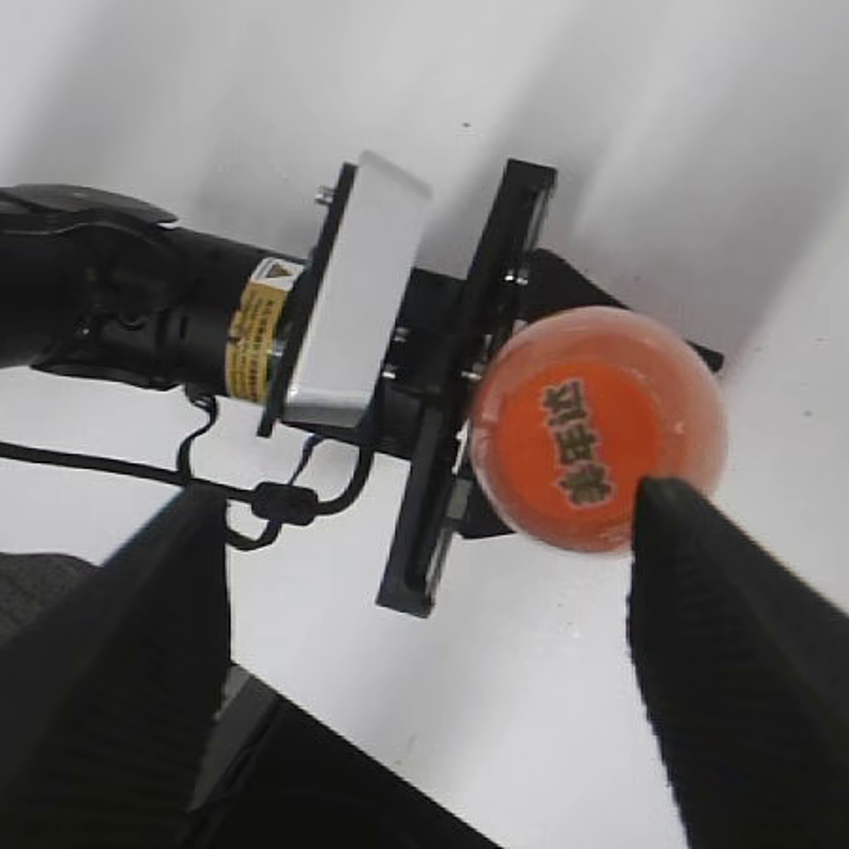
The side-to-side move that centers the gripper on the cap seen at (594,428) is 29mm right.
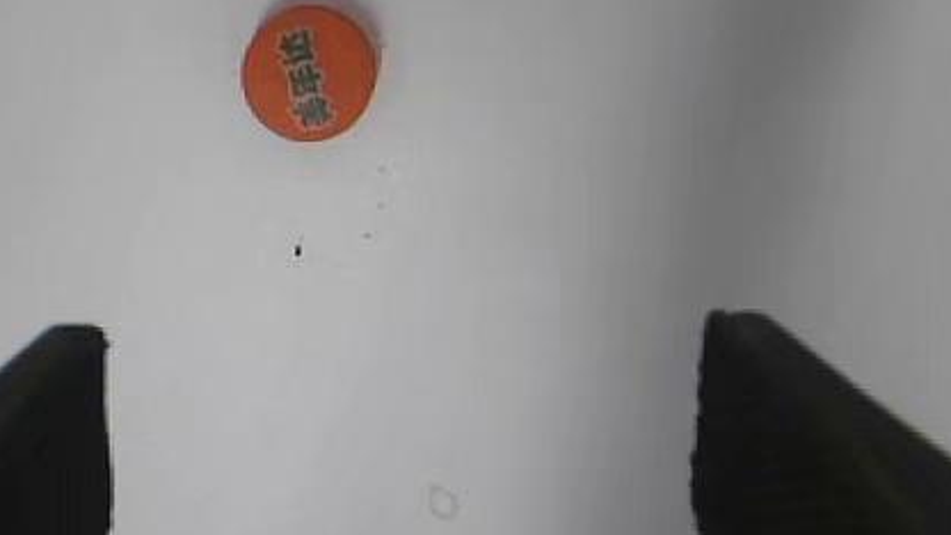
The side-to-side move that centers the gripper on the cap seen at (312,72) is 18mm left.
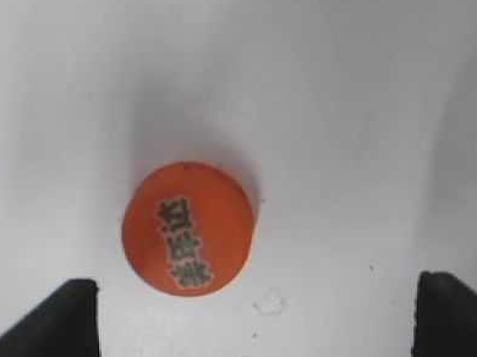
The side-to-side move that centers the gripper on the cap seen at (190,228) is 14mm left.
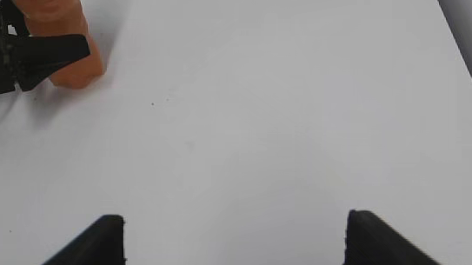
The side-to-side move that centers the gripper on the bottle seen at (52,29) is 170mm left.
